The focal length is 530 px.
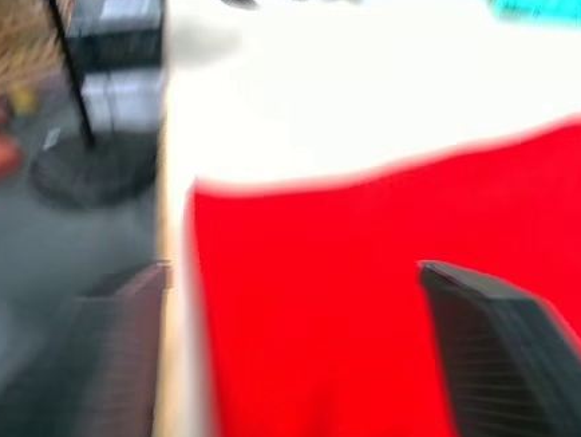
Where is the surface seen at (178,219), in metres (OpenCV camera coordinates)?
(-0.050, 0.000, 0.232)

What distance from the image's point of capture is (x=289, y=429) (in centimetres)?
16.0

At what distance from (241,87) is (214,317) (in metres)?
0.178

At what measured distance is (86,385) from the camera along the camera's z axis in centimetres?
6.2

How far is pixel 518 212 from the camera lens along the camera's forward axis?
230 millimetres

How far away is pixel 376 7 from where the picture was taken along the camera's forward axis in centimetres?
43.5

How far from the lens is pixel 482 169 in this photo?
253 mm

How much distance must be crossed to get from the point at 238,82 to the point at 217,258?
0.508 feet

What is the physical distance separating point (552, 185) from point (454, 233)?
58mm

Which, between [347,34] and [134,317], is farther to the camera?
[347,34]

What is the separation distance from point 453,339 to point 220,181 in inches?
7.05

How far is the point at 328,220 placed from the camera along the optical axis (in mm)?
231

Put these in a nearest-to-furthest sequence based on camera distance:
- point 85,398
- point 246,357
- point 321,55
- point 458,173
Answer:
1. point 85,398
2. point 246,357
3. point 458,173
4. point 321,55

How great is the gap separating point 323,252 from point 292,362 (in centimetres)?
5.3

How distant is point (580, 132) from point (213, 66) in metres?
0.220

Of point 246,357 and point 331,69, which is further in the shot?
point 331,69

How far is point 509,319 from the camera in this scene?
0.073 m

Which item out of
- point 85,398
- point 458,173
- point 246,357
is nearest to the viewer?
point 85,398

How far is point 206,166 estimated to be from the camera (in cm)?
26.3

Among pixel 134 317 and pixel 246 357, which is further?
pixel 246 357

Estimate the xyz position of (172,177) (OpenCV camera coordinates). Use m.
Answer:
(-0.058, -0.020, 0.256)

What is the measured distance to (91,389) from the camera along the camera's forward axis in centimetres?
6.2

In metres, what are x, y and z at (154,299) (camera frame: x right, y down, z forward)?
(-0.027, 0.016, 0.103)
